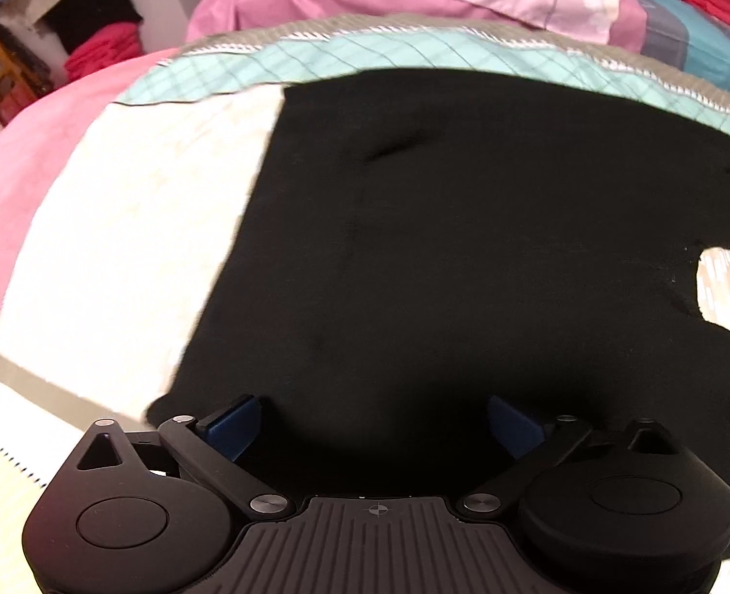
The camera is separated from point (452, 40) by 25.7 cm.
Looking at point (323, 31) and point (597, 346), the camera sits closer to point (597, 346).
The distance from the camera to point (323, 145) is 22.7 cm.
Comparing point (109, 354) with point (170, 31), the nearer to the camera is point (109, 354).
Point (407, 460) is at a depth of 14.2 cm.
From point (323, 145) to point (170, 31) it is 189.1 cm.
In the real scene, point (323, 31) and point (452, 40) are separated by 13.9 cm, point to point.
Straight-line distance, point (407, 460) to point (109, 354): 19.2 cm.
